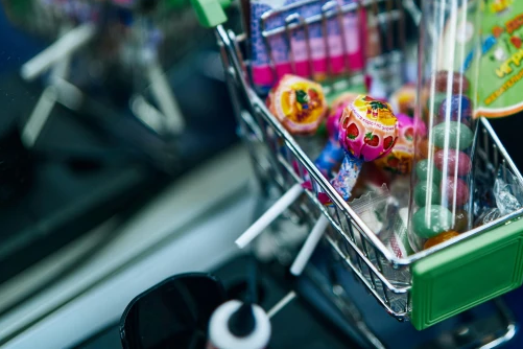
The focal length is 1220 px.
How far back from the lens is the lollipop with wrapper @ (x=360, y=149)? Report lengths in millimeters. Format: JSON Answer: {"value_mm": 450}
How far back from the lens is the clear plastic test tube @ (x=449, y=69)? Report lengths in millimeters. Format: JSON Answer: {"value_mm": 491}
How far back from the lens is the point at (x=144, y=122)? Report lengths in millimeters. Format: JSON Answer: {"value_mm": 672}
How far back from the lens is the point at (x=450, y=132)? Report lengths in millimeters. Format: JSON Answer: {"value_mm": 470}
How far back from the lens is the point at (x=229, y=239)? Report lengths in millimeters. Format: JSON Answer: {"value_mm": 549}
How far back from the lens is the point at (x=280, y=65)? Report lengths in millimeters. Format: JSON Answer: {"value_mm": 499}
